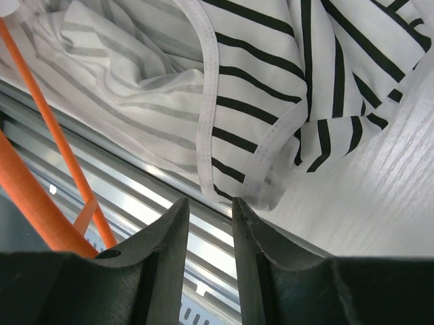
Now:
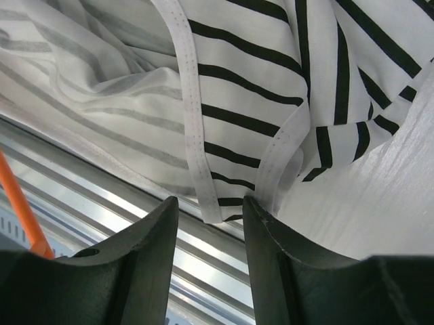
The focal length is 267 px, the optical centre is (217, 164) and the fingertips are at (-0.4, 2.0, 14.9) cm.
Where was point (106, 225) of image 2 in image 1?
[130, 212]
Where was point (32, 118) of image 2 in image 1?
[79, 112]
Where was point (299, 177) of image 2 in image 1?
[301, 166]
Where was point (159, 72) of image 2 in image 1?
[189, 73]
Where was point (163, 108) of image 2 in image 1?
[187, 103]
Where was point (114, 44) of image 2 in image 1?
[155, 51]
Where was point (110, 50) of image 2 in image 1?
[153, 55]
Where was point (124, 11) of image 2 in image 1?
[163, 25]
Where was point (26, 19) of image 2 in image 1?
[90, 31]
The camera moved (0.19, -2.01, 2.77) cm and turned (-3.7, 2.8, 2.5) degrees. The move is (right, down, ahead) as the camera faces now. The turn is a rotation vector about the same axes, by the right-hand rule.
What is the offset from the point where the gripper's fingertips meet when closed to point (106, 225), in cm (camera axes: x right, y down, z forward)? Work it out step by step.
Same point in image 1: (130, 212)
Lens distortion: small
With the camera's turn undone = (130, 212) rotated by (3.7, -2.8, -2.5) degrees = (118, 199)
Shift in y = 199 - 225 = -26 px
Pixels from centre = 199 - 164 = 35 px
Depth = (focal length * move down - pixels from centre * move ahead) / shift = (267 * (-2.01) - 35 * 2.77) / (-26) = (-536.67 - 96.95) / (-26) = -633.62 / (-26) = 24.4 cm
Right of the camera = (x - centre x) * depth / focal length = (106 - 217) * 24.4 / 267 = -10.1 cm
Down from the camera = (y - centre y) * depth / focal length = (225 - 164) * 24.4 / 267 = 5.6 cm
Offset = (right, down, depth) - fingertips = (-10.1, 5.6, 24.4) - (-0.4, 2.0, 14.9) = (-9.7, 3.6, 9.5) cm
Between the fingers? no
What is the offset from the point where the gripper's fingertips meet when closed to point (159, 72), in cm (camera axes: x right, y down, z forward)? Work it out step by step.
Same point in image 1: (189, 73)
Lens distortion: small
With the camera's turn undone = (189, 73) rotated by (3.7, -2.8, -2.5) degrees = (170, 54)
Shift in y = 54 - 72 = -18 px
Pixels from centre = 54 - 164 = -110 px
Depth = (focal length * move down - pixels from centre * move ahead) / shift = (267 * (-2.01) - (-110) * 2.77) / (-18) = (-536.67 - (-304.7)) / (-18) = -231.97 / (-18) = 12.9 cm
Right of the camera = (x - centre x) * depth / focal length = (159 - 217) * 12.9 / 267 = -2.8 cm
Down from the camera = (y - centre y) * depth / focal length = (72 - 164) * 12.9 / 267 = -4.4 cm
Offset = (right, down, depth) - fingertips = (-2.8, -4.4, 12.9) - (-0.4, 2.0, 14.9) = (-2.4, -6.4, -2.0) cm
Between the fingers? no
